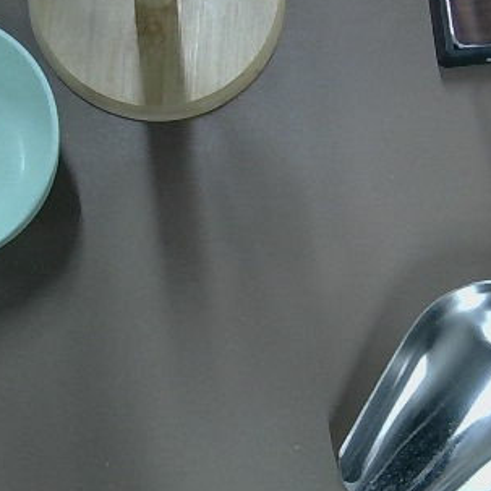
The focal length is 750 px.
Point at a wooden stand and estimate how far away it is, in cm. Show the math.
Position in the image: (157, 7)
Edges: (31, 16), (282, 16)
Size in pixels = 282 - 31 = 251 px
Physical size ≈ 14.5 cm
Depth = focal length × physical size / size in pixels = 750 × 14.5 / 251 = 43.3 cm
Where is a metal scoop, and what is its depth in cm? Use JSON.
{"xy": [482, 392], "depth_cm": 39.9}
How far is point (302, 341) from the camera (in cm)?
42.5
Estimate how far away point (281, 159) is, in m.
0.436
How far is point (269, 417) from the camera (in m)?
0.420
